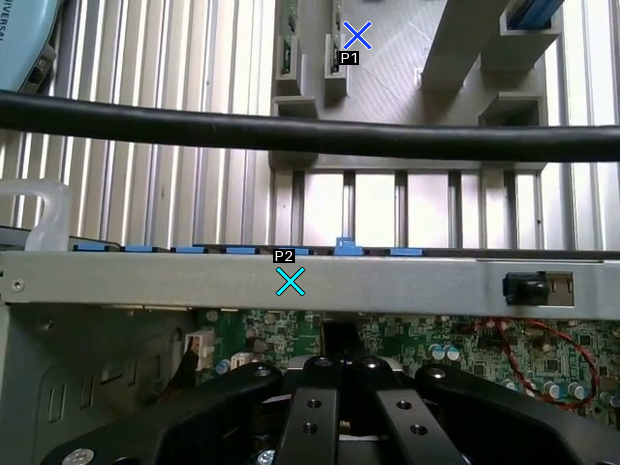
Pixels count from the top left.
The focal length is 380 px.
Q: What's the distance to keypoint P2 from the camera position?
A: around 0.116 m
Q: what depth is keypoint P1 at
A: around 0.303 m
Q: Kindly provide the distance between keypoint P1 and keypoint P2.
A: around 0.259 m
